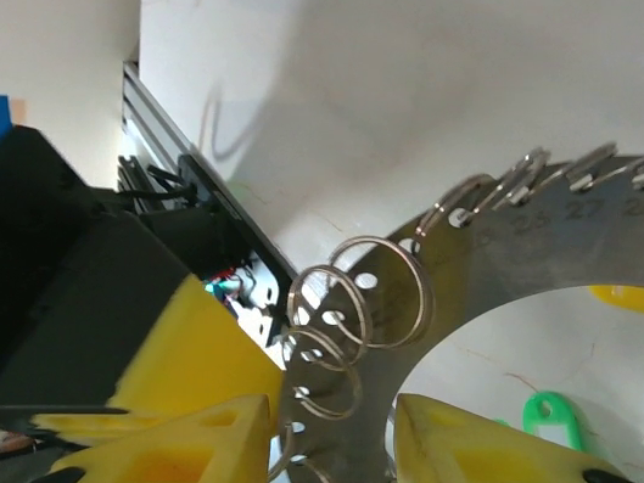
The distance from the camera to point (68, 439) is 12.8 centimeters.
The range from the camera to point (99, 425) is 11.2 centimeters.
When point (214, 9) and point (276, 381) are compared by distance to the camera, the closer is point (276, 381).
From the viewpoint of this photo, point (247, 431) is 7.4 centimeters away.
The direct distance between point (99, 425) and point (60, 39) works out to 54.5 centimeters.
